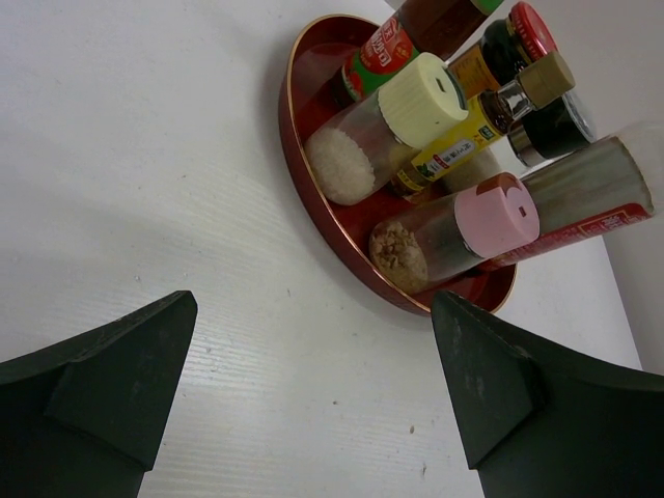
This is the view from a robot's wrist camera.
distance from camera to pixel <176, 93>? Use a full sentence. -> The camera is separated from pixel <176, 93> by 10.0 in.
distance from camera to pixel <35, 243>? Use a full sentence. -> The camera is separated from pixel <35, 243> by 7.0 in.
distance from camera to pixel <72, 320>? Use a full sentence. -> The camera is separated from pixel <72, 320> by 7.0 in.
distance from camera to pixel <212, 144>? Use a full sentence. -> The camera is separated from pixel <212, 144> by 10.1 in.
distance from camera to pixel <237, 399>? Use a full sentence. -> The camera is separated from pixel <237, 399> by 8.3 in.
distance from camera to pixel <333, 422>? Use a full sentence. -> The camera is separated from pixel <333, 422> by 9.6 in.
